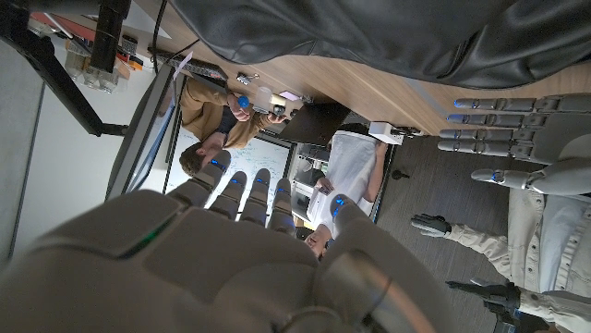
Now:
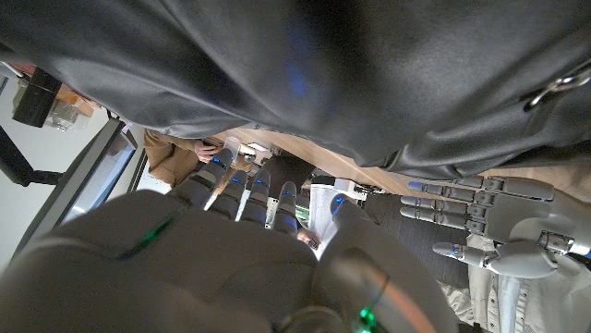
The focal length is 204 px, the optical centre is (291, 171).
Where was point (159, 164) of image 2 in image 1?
[191, 122]
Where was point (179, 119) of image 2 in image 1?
[247, 39]
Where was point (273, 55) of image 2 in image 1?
out of view
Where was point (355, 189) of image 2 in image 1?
[392, 131]
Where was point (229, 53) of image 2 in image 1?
out of view
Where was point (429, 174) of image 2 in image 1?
[496, 79]
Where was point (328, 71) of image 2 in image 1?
out of view
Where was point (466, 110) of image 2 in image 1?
out of view
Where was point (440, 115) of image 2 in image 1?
out of view
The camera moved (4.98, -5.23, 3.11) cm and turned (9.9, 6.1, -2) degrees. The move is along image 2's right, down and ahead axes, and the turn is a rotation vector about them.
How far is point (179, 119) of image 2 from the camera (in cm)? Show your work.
In image 1: (247, 39)
Lens distortion: small, but non-square pixels can throw off triangulation
Estimated depth ≈ 23.5 cm
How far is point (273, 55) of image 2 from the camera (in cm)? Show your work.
In image 1: out of view, so can't triangulate
Estimated depth ≈ 11.6 cm
